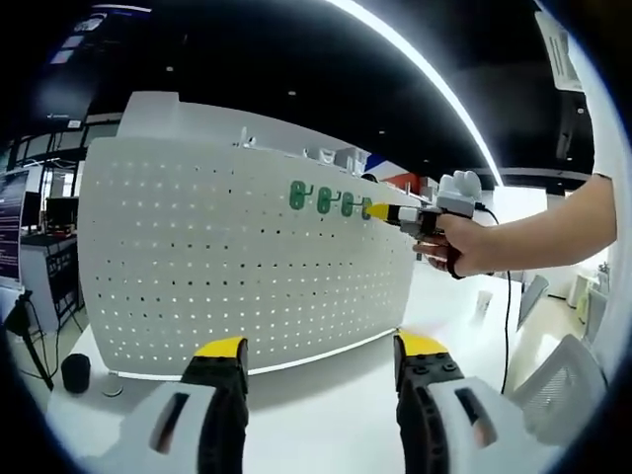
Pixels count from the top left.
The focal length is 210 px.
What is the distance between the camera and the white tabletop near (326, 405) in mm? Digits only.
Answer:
253
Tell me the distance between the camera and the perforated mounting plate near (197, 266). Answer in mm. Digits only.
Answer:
248
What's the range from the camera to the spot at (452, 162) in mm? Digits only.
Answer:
3637
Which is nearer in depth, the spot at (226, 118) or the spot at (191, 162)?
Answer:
spot at (191, 162)
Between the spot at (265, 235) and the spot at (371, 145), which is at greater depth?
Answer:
spot at (371, 145)
